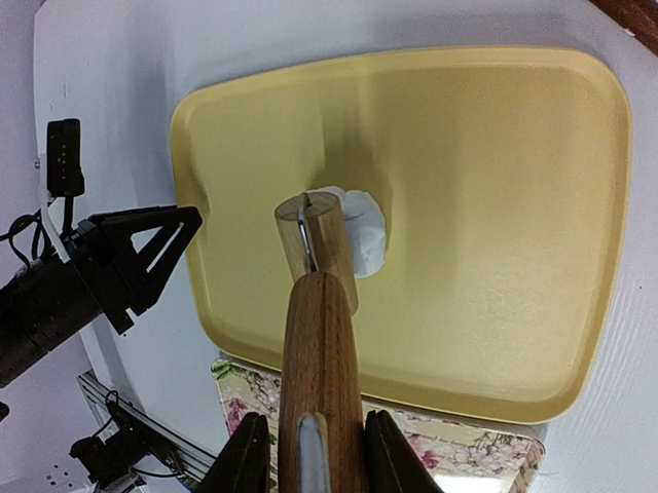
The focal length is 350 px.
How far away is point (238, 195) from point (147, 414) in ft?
1.491

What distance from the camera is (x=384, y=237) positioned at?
0.191 metres

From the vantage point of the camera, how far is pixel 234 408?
1.112 feet

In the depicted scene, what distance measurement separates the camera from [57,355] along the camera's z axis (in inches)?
20.95

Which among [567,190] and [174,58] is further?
[174,58]

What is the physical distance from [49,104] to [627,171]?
2.136ft

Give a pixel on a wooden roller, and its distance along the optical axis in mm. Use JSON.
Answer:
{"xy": [321, 349], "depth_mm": 102}

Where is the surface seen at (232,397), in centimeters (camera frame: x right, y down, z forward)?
(-9.1, 15.5, 33.5)

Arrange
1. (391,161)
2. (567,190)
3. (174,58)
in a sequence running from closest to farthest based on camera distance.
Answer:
(567,190) → (391,161) → (174,58)

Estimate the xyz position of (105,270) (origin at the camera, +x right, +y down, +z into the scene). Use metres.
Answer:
(-0.139, 0.015, 0.199)

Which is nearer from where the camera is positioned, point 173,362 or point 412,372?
point 412,372

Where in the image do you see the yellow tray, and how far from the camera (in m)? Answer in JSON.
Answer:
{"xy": [494, 206], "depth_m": 0.176}

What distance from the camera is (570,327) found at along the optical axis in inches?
6.68

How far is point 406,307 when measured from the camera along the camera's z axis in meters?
0.219

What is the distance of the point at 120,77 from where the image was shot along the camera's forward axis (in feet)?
0.971

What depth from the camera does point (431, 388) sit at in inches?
8.89

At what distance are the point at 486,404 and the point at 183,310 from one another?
288 mm

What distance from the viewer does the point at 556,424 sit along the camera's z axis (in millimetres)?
187

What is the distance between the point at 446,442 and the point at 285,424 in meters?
0.208
